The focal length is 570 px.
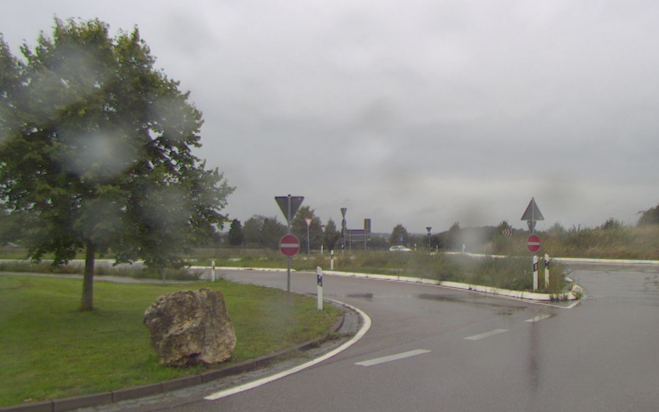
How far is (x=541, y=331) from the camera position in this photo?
19.2m

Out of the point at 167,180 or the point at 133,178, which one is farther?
the point at 167,180

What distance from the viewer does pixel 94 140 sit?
1133 centimetres

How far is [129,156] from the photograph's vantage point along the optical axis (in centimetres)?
1137

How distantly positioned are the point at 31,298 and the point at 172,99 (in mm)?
5593

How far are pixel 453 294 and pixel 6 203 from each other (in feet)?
54.1

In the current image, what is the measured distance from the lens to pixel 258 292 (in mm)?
20353

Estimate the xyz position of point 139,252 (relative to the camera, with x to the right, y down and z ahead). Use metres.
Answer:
(-3.56, 0.88, 11.28)

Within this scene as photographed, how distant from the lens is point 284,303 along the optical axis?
622 inches

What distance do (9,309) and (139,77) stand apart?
5.04m

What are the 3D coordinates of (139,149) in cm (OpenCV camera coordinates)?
(-373, -107, 1184)

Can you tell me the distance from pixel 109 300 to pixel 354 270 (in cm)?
1691

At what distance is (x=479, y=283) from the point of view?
66.3ft

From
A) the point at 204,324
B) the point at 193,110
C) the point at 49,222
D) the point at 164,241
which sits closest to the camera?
the point at 204,324

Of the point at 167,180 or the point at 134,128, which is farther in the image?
the point at 167,180

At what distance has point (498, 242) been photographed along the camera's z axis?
149 feet

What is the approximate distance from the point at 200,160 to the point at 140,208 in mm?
2334

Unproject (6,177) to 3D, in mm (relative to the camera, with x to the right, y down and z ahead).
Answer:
(-5727, -473, 10914)

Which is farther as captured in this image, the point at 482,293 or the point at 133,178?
the point at 482,293

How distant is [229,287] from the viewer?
2271 cm

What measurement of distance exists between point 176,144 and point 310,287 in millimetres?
5597

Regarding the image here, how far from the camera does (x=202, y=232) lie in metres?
13.5

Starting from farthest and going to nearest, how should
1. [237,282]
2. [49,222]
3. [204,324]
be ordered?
[237,282] > [49,222] > [204,324]
